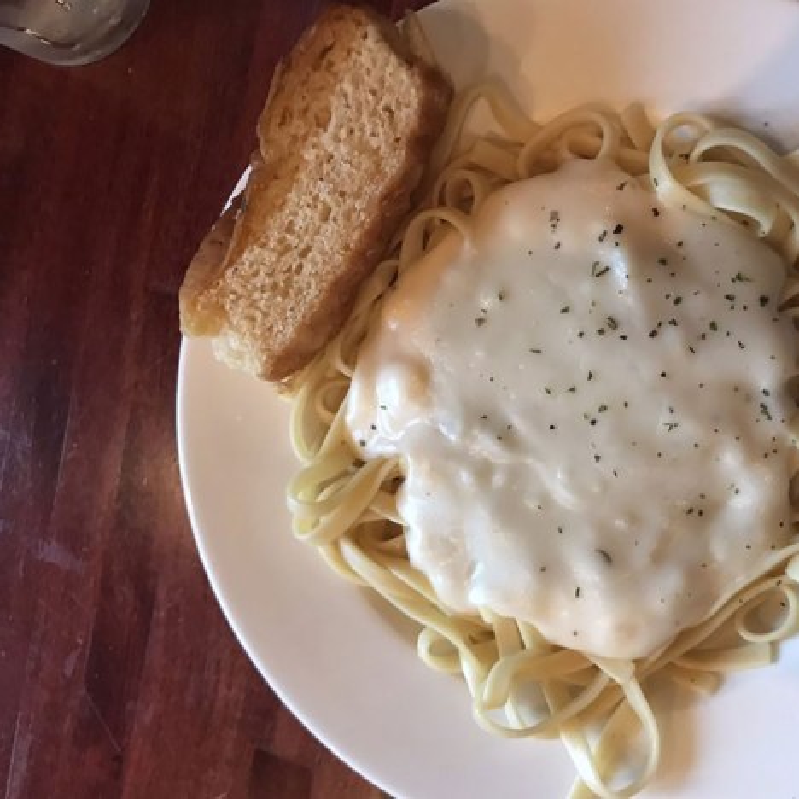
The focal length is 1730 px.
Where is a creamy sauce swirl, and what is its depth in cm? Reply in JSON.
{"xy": [586, 410], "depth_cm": 54.4}
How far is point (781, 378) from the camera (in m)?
0.542
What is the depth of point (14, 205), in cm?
63.4
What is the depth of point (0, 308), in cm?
63.6
